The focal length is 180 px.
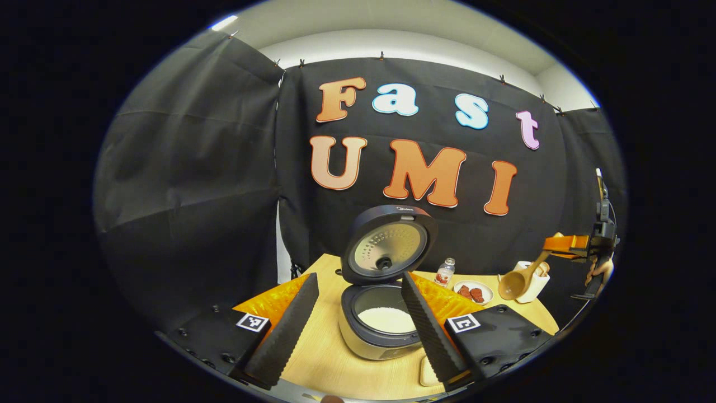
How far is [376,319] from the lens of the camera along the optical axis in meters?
0.427

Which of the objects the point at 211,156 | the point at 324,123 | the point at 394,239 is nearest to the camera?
the point at 394,239

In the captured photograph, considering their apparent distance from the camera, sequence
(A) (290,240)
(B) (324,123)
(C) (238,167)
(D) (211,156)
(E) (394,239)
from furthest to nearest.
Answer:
1. (A) (290,240)
2. (B) (324,123)
3. (C) (238,167)
4. (D) (211,156)
5. (E) (394,239)

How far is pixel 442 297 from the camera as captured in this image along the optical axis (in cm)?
9.3

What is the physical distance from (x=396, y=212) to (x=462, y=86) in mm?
941

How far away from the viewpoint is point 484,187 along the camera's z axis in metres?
0.690

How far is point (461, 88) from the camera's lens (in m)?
0.646

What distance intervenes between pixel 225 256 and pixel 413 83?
1.352m

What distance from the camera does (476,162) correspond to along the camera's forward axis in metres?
0.689

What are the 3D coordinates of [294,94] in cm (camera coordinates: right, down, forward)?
(-40.0, -79.0, 89.2)

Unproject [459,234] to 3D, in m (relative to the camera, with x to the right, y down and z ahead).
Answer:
(0.492, 0.172, 0.748)

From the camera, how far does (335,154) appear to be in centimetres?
87.6

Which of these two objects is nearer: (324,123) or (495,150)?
(495,150)

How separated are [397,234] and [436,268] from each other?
58.6 cm

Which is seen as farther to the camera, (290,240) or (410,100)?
(290,240)

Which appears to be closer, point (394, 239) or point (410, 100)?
point (394, 239)

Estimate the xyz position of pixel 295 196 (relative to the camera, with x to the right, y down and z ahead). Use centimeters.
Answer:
(-36.7, -4.4, 100.8)

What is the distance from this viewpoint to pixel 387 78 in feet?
2.430

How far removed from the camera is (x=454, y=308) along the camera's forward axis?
78 millimetres

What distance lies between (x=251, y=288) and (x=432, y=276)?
3.257ft

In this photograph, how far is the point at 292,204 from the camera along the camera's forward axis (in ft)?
3.343

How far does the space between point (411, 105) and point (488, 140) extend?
43.1 cm

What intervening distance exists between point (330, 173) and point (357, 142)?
0.229 metres
